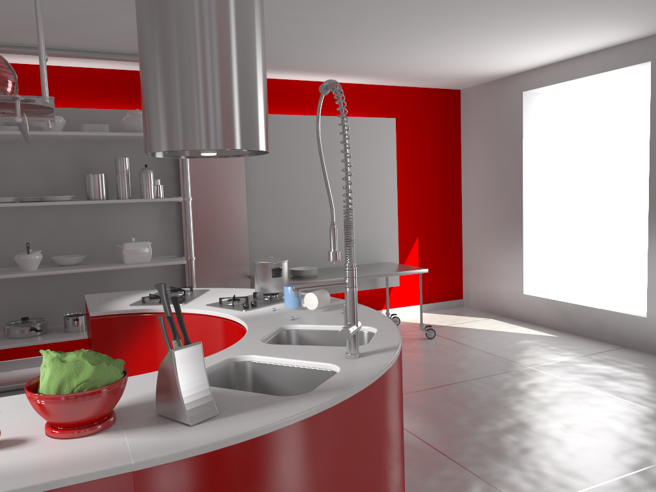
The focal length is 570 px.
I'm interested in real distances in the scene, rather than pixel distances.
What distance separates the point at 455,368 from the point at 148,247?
2.66m

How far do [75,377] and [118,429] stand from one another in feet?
0.55

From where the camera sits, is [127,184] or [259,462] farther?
[127,184]

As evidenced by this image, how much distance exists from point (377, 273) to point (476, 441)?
2.18 m

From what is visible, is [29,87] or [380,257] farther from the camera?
[380,257]

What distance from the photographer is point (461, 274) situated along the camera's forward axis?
6912 mm

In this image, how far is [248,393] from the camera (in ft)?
5.13

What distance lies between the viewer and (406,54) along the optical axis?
193 inches

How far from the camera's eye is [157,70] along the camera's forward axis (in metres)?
2.70

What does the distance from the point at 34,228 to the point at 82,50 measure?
58.0 inches

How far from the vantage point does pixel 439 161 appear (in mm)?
6663

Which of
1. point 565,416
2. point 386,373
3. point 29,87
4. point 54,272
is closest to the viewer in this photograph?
point 386,373

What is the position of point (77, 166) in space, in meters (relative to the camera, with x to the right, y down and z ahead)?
(-2.09, -0.66, 4.74)

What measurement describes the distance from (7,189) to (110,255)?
0.94 m

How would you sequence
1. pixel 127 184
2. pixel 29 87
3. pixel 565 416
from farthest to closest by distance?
pixel 29 87, pixel 127 184, pixel 565 416

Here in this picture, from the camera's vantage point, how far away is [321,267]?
577 centimetres

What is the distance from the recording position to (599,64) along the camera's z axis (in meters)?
5.00

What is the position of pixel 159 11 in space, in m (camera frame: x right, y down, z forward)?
(-0.79, -1.09, 2.66)

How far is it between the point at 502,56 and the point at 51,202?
13.0 ft

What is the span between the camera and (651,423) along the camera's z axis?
337 cm

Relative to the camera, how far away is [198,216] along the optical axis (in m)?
5.13

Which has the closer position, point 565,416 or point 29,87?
point 565,416

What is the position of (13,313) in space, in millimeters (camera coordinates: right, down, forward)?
(-2556, 549, 4612)
